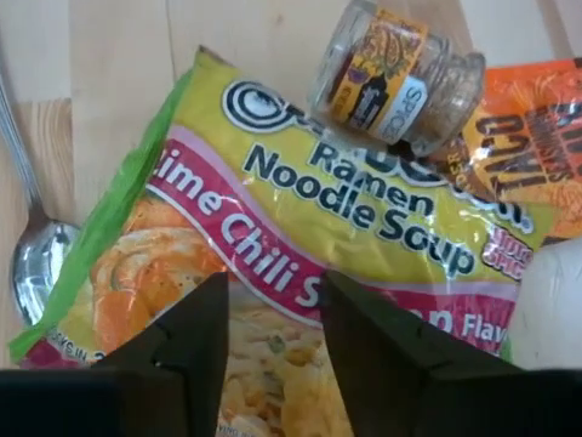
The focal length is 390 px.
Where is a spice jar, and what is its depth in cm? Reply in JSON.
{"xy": [397, 75], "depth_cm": 12.7}
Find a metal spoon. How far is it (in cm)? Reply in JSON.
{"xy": [43, 262], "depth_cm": 14.2}
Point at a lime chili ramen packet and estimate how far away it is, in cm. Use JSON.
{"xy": [315, 244], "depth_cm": 10.6}
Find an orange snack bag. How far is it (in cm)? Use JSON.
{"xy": [558, 146], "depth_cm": 15.0}
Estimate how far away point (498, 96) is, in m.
0.160
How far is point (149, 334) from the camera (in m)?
0.069
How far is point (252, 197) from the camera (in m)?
0.108
